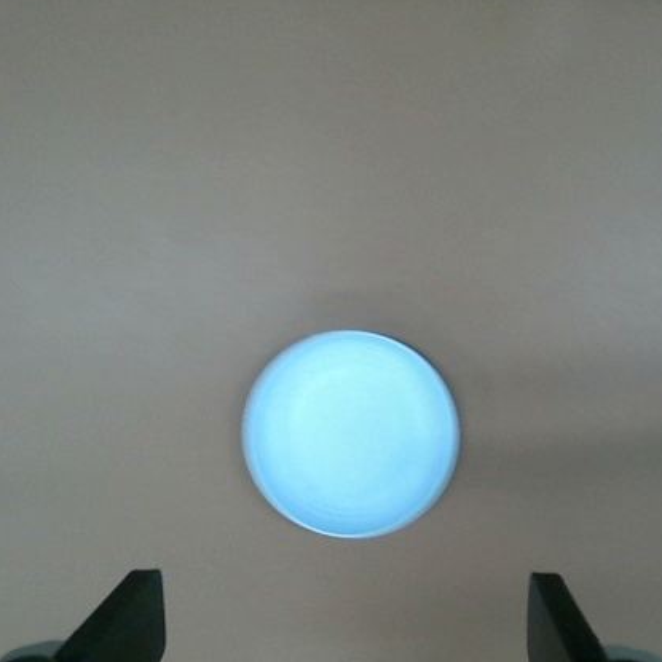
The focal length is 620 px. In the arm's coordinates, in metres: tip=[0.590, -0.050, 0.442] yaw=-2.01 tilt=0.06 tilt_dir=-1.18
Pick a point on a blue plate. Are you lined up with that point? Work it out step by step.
Blue plate: pixel (350, 436)
Spot straight below the gripper: (357, 419)
Error right in the picture ≈ -0.008 m
Error up in the picture ≈ -0.017 m
Picture right, in the arm's axes = (cos(yaw), sin(yaw)) = (cos(-2.01), sin(-2.01)) = (-0.425, -0.905)
Picture up, in the arm's axes = (-sin(yaw), cos(yaw)) = (0.905, -0.425)
Move = error right × picture right + error up × picture up = -0.008 × (-0.425, -0.905) + (-0.017) × (0.905, -0.425) = (-0.012, 0.014) m
New position = tip + move = (0.590, -0.050) + (-0.012, 0.014) = (0.578, -0.036) m
Distance to move = √((-0.012)² + 0.014²) = 0.018 m
Lined up (within 0.02 m)? 0.018 < 0.02, so yes
